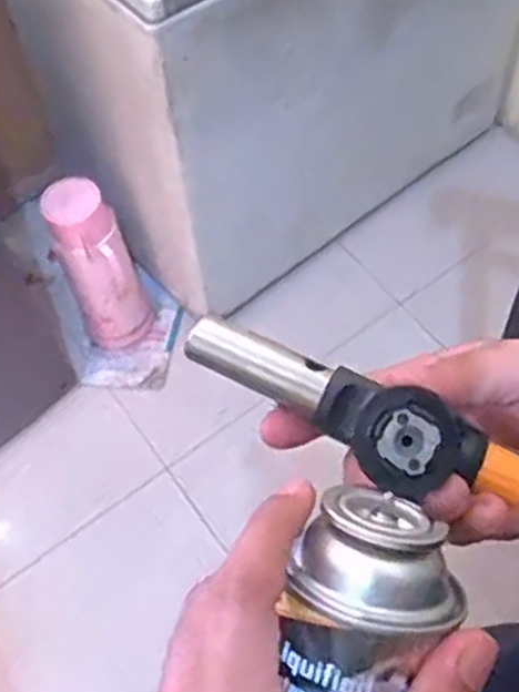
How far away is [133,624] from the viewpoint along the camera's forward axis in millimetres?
1515

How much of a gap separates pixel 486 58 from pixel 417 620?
1.478 meters

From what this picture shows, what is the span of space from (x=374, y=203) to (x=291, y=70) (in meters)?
0.404

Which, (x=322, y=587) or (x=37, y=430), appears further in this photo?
(x=37, y=430)

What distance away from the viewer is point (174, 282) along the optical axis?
1.611m

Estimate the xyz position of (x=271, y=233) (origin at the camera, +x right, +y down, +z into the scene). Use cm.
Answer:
(2.3, -22.3, 157.7)

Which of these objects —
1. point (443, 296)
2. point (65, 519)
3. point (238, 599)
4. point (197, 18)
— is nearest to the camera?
point (238, 599)

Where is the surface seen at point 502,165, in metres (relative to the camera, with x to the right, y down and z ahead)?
(0.555, -0.410, 1.759)

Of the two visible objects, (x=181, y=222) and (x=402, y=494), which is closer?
(x=402, y=494)

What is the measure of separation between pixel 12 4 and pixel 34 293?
0.552 metres

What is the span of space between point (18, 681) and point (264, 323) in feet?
2.456

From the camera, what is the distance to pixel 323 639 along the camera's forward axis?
255 millimetres

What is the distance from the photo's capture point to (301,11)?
1.226 metres

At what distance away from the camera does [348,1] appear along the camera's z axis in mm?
1268

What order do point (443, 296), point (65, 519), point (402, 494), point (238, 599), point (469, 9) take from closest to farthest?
point (238, 599) → point (402, 494) → point (469, 9) → point (65, 519) → point (443, 296)

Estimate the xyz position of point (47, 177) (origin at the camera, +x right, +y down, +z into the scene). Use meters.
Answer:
(-0.481, -0.385, 1.850)

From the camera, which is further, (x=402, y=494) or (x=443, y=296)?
(x=443, y=296)

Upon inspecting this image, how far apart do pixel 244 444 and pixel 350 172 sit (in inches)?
22.70

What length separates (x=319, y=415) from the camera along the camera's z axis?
0.324 metres

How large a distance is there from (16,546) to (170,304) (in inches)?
21.02

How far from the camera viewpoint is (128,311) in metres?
1.563

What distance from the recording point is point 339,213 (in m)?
1.633

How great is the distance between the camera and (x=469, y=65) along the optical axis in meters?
1.517
